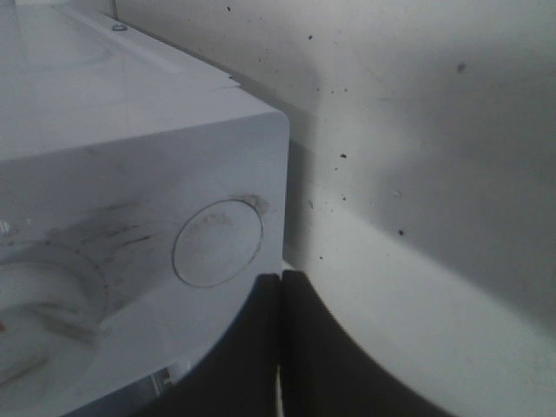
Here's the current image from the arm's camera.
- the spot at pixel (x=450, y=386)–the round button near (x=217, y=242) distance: 9 cm
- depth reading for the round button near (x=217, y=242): 15 cm
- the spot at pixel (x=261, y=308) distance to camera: 9 cm
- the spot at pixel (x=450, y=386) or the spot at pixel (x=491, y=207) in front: the spot at pixel (x=491, y=207)
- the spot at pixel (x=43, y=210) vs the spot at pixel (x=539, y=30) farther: the spot at pixel (x=43, y=210)
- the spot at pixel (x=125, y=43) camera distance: 23 cm
